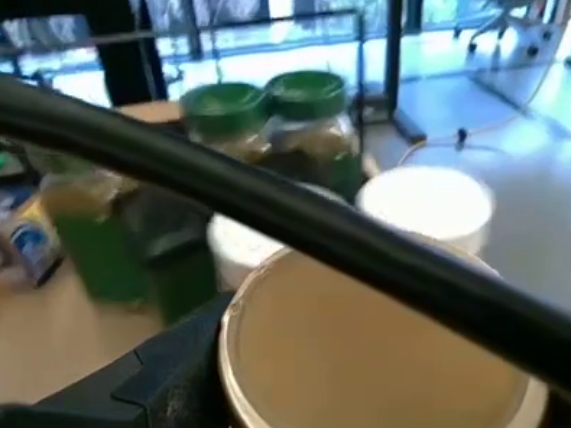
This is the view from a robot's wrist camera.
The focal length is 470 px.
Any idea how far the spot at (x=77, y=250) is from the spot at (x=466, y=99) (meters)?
2.55 m
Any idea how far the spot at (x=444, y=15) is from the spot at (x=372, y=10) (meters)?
0.67 m
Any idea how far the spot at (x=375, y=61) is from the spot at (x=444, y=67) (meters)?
0.52 m
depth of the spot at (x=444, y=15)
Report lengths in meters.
3.10 m
